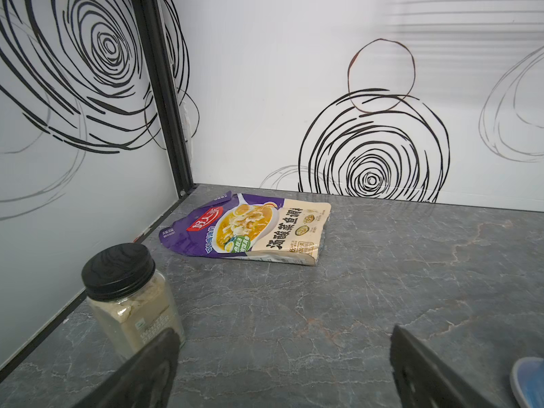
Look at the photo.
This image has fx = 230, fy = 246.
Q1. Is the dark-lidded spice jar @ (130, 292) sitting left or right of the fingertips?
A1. Left.

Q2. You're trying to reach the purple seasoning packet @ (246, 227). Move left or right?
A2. Left.

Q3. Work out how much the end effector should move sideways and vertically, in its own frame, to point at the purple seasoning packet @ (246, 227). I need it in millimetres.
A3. Left 58 millimetres; down 95 millimetres.

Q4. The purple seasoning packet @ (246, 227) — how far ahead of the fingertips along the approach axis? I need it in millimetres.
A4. Roughly 231 millimetres.

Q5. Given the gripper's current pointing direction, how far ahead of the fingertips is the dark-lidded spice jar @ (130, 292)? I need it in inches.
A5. Roughly 2 inches.

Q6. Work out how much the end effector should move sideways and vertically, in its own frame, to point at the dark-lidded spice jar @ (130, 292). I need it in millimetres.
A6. Left 107 millimetres; down 34 millimetres.

